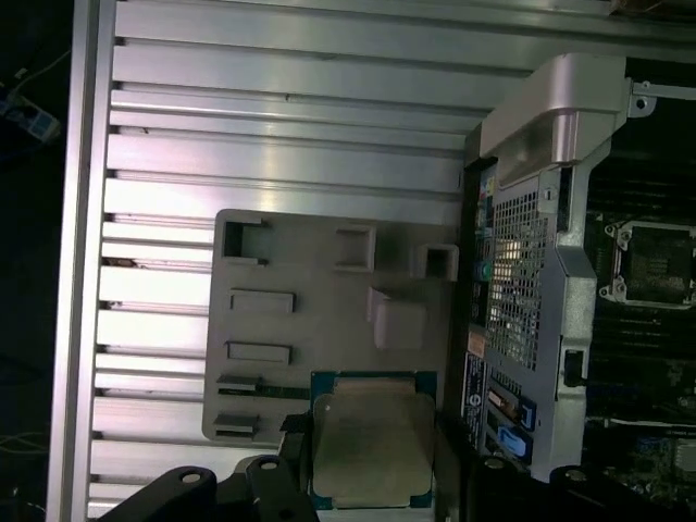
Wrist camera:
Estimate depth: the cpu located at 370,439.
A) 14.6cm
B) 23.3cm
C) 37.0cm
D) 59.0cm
A) 14.6cm
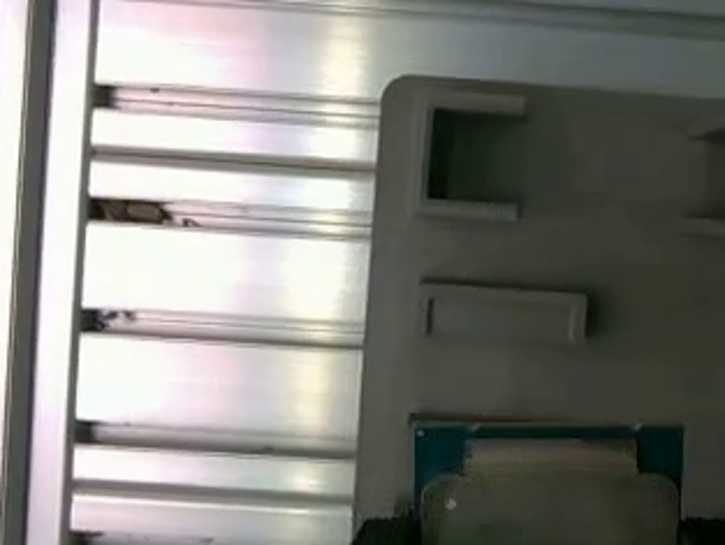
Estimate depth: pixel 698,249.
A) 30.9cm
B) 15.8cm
A) 30.9cm
